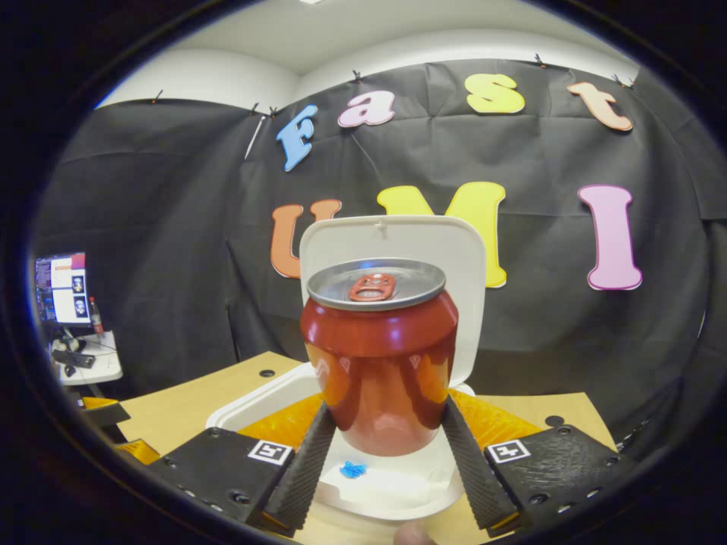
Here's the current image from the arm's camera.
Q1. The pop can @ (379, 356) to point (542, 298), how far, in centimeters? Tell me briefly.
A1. Measured in 3D, the distance from the pop can @ (379, 356) to point (542, 298) is 54.8cm.

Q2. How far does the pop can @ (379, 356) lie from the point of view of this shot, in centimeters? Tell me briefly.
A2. The distance between the lens and the pop can @ (379, 356) is 7.4cm.

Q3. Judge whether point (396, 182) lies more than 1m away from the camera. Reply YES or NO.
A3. NO

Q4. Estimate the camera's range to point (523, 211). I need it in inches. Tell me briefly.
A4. From where the picture was taken, point (523, 211) is about 18.5in away.

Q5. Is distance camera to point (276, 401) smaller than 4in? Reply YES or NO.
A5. NO

